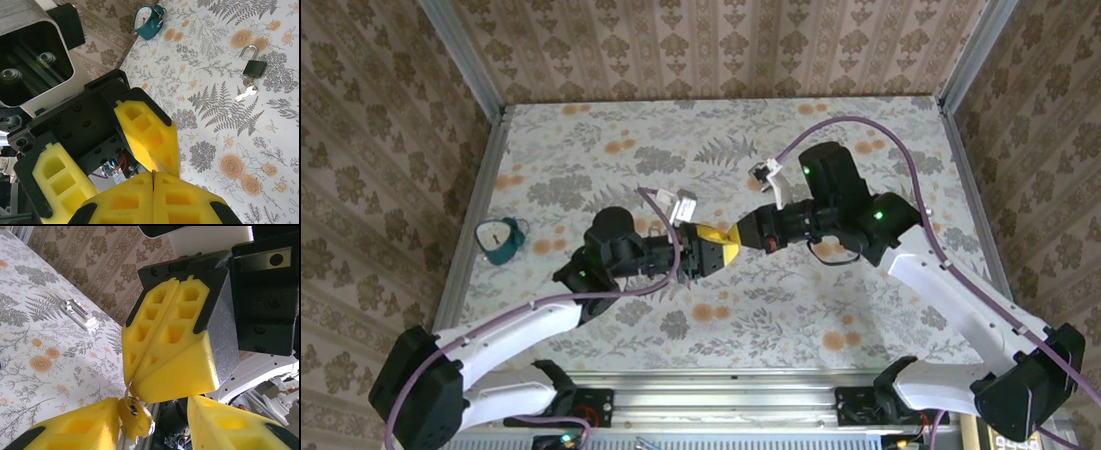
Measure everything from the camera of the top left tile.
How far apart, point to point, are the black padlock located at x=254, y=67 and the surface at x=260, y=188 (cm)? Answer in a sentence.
Measured point to point, the black padlock located at x=254, y=67 and the surface at x=260, y=188 are 20.3cm apart.
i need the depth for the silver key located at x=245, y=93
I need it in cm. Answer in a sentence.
As far as I can tell, the silver key located at x=245, y=93 is 33.4cm from the camera.
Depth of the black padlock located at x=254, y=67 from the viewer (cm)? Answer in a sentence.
The scene depth at the black padlock located at x=254, y=67 is 32.2cm.
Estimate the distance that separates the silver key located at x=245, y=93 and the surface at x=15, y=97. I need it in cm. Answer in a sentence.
The Euclidean distance from the silver key located at x=245, y=93 to the surface at x=15, y=97 measures 34.3cm.
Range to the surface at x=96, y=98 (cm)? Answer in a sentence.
The scene depth at the surface at x=96, y=98 is 13.4cm.
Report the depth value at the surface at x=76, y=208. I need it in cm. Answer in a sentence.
The range from the camera to the surface at x=76, y=208 is 9.4cm.
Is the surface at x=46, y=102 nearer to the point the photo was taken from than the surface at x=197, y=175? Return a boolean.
true
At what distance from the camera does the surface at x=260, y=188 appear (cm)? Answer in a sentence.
The surface at x=260, y=188 sits 28.1cm from the camera.
